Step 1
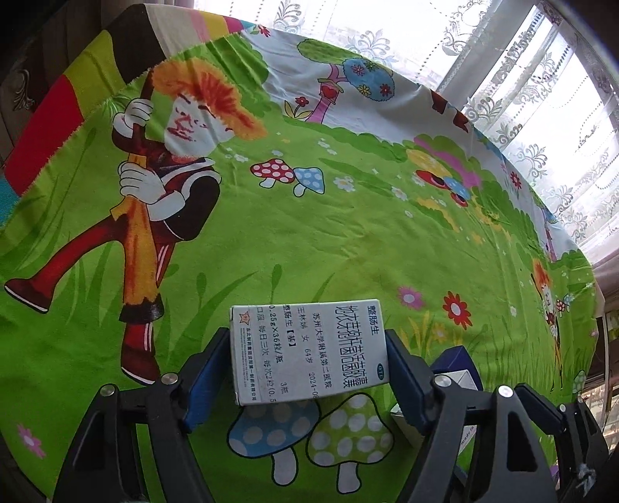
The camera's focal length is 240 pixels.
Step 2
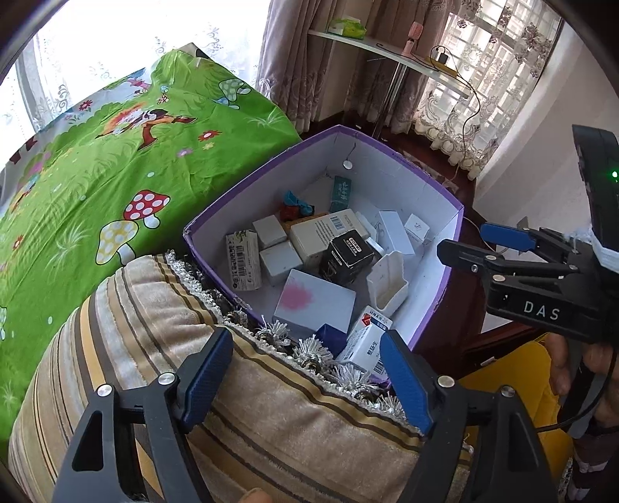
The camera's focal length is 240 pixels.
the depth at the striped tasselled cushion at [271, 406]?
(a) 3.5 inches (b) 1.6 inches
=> (a)
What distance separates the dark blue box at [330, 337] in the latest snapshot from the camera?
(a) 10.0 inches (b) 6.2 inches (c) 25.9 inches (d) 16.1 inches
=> (a)
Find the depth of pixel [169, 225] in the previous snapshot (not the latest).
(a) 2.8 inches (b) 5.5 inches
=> (b)
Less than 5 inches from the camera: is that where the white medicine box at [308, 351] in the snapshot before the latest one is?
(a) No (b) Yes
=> (b)
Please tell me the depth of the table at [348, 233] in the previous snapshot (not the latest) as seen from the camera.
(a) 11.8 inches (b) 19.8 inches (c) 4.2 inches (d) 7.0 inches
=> (d)
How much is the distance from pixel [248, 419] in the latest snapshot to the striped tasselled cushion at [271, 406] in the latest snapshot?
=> 0.5 inches
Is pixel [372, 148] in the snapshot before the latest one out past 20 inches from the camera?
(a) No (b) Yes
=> (a)
